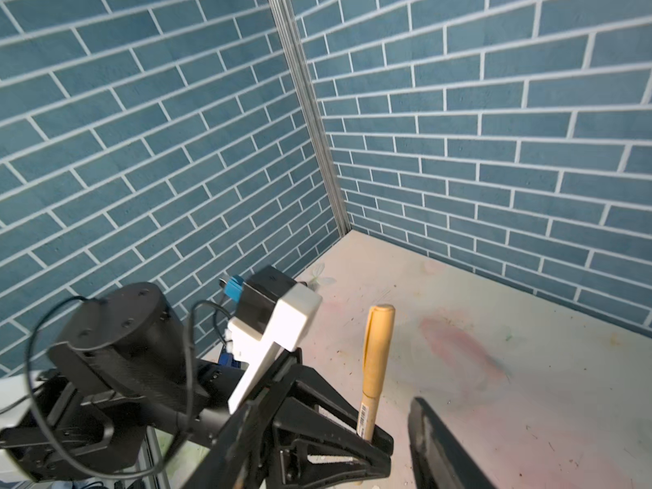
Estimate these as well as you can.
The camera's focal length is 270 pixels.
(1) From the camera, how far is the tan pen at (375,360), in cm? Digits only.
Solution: 15.7
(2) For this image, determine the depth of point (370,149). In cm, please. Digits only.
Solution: 69.0
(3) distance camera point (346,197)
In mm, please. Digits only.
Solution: 874
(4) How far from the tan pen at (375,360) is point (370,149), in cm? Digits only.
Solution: 60.9
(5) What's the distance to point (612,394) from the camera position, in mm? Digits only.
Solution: 392
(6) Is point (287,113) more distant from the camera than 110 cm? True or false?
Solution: False.
